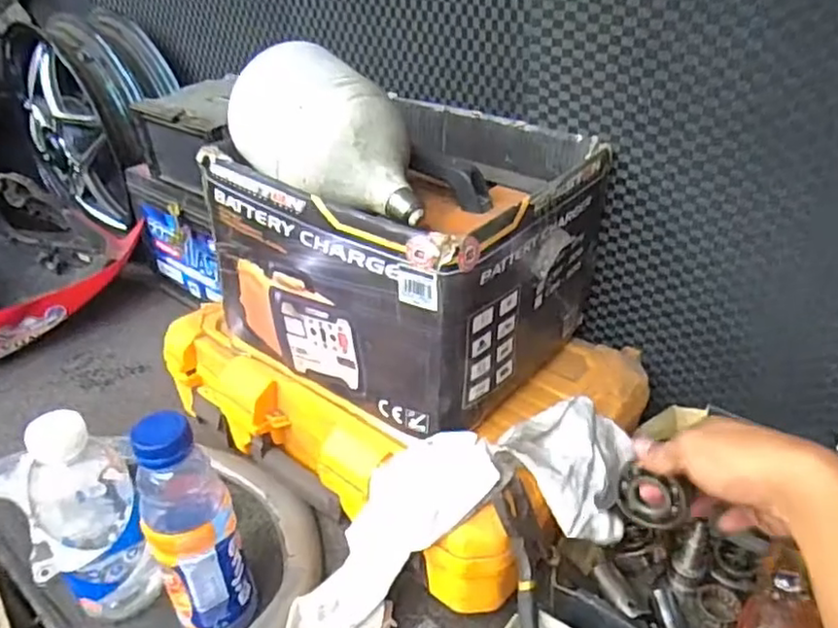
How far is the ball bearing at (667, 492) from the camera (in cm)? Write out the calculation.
Edge pixels: (618, 488), (690, 512)
Real span ~ 5.8 cm
Span in pixels = sqrt((690 - 618)**2 + (512 - 488)**2) = 76 px
Focal length ~ 660 px
Distance = focal length * real span / span in pixels = 660 * 5.8 / 76 = 50.4 cm
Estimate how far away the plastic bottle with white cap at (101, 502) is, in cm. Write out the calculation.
Edge pixels: (52, 411), (110, 620)
Real span ~ 17.9 cm
Span in pixels = sqrt((110 - 52)**2 + (620 - 411)**2) = 217 px
Distance = focal length * real span / span in pixels = 660 * 17.9 / 217 = 54.4 cm
